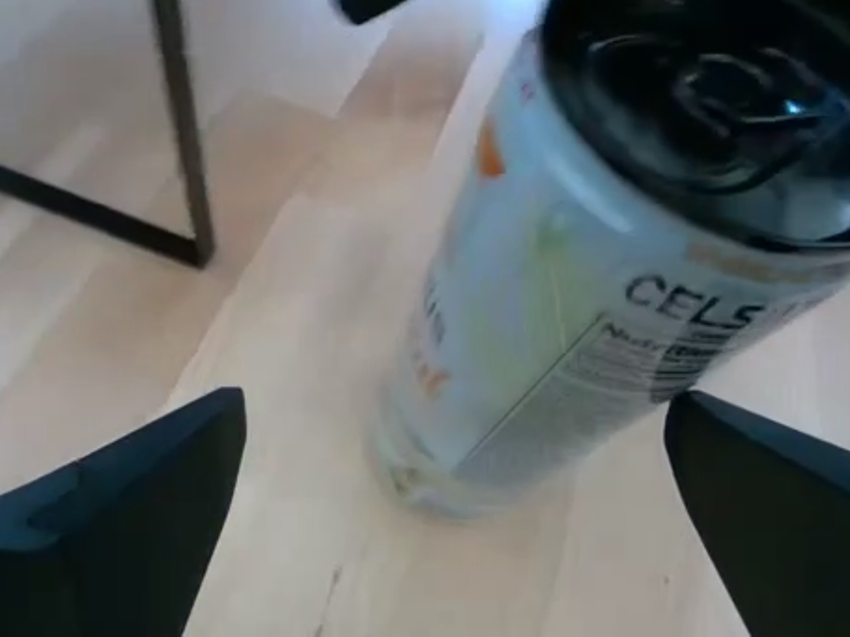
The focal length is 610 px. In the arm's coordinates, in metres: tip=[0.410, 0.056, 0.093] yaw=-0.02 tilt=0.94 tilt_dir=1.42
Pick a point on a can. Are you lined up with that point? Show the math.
Can: at (574, 283)
Spot straight below the gripper: (369, 536)
Gap right in the picture ~ 0.016 m
Gap up in the picture ~ 0.014 m
Picture right, in the arm's axes = (cos(yaw), sin(yaw)) = (cos(-0.02), sin(-0.02)) = (1.000, -0.020)
Picture up, in the arm's axes = (-sin(yaw), cos(yaw)) = (0.020, 1.000)
Move = gap right * picture right + gap up * picture up = 0.016 * (1.000, -0.020) + 0.014 * (0.020, 1.000) = (0.016, 0.014) m
Goal = tip + move = (0.410, 0.056) + (0.016, 0.014) = (0.426, 0.070) m
Distance to move = sqrt(0.016**2 + 0.014**2) = 0.021 m
Lined up (within 0.02 m)? 0.021 >= 0.02, so no
